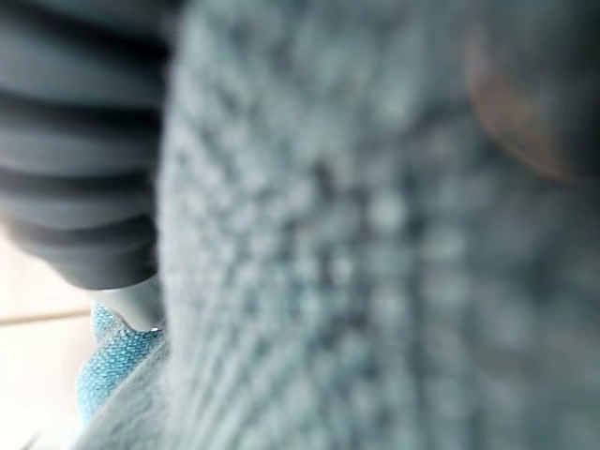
Q: From where this photo was taken, how far away is the spot at pixel x=221, y=332?
A: 60 mm
B: 39 mm
C: 26 mm
A: A
Q: How much distance separates the camera from the spot at pixel x=208, y=251?
A: 62 mm
B: 43 mm
C: 89 mm
A: A
Q: How far is the spot at pixel x=472, y=342 away from the spot at pixel x=442, y=352, in millimetres? No need to be exact.
A: 4 mm
